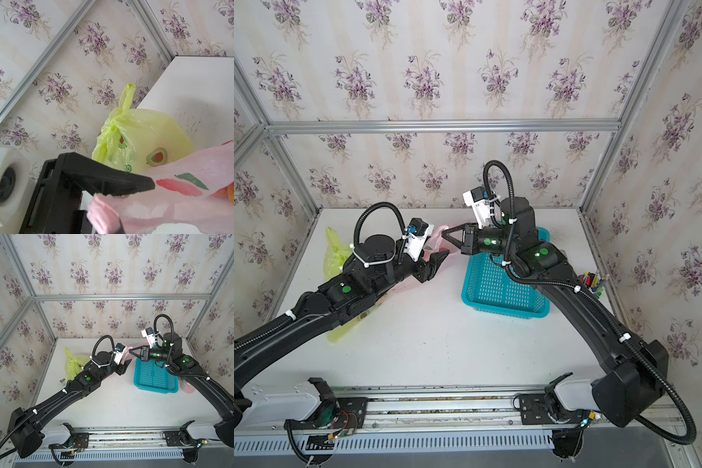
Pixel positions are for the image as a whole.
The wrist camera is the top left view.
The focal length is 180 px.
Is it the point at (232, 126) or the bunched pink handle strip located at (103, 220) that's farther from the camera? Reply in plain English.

The point at (232, 126) is the farther one.

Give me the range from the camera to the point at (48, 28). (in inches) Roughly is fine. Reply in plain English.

Approximately 24 inches.

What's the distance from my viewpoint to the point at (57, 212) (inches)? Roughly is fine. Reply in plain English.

It's 5 inches away.

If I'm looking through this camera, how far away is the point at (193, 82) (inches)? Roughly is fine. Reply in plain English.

The point at (193, 82) sits about 25 inches away.

